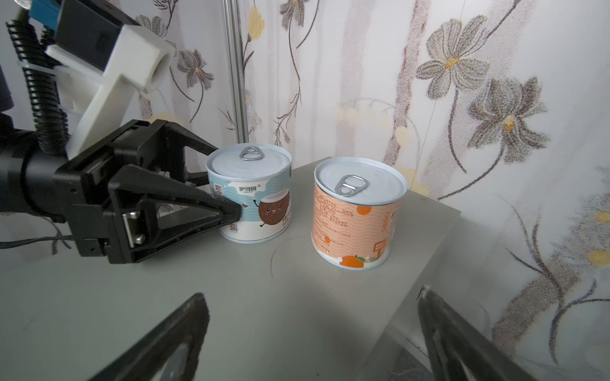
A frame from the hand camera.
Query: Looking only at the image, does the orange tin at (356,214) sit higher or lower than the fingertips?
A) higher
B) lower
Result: A
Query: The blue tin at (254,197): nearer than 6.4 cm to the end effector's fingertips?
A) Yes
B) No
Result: B
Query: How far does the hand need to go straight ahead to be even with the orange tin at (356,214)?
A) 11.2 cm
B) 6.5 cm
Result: B
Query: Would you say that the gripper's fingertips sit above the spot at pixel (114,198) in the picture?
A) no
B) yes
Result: A
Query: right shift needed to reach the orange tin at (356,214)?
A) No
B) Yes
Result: B
